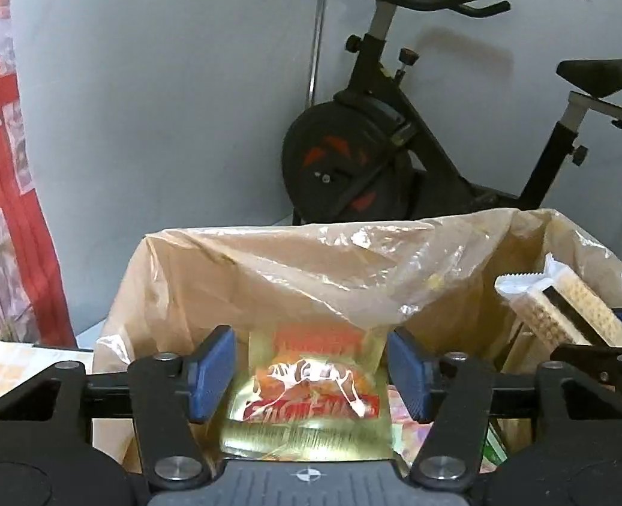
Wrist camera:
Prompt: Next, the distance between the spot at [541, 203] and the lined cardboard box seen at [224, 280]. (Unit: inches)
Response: About 44.0 in apart.

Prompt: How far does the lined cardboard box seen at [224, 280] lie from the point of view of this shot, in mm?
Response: Around 261 mm.

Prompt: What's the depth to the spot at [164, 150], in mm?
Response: 1121 mm from the camera.

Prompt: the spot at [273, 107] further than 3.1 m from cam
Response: No

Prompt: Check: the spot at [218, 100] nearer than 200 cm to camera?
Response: Yes

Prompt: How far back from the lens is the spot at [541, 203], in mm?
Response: The spot at [541, 203] sits about 1122 mm away.

